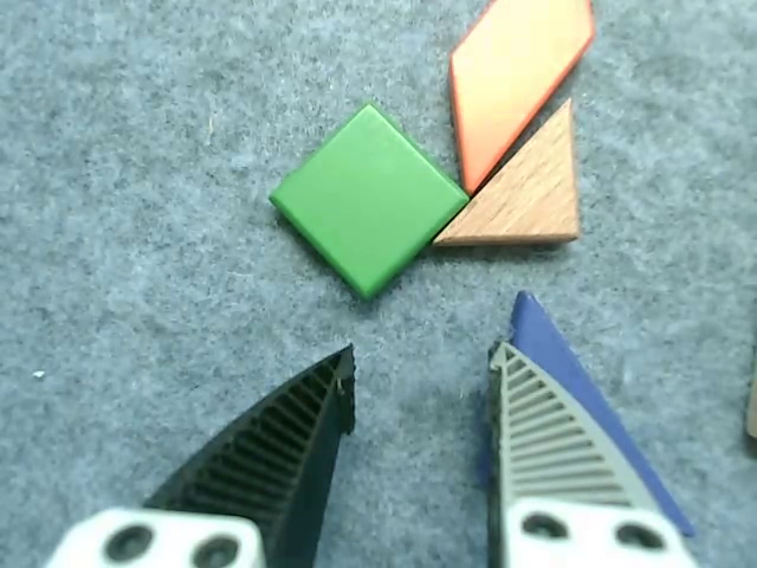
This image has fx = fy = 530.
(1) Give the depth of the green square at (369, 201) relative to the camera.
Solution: 12.8cm
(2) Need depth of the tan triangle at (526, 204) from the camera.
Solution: 12.7cm
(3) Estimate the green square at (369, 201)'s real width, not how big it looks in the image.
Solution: 3.4cm
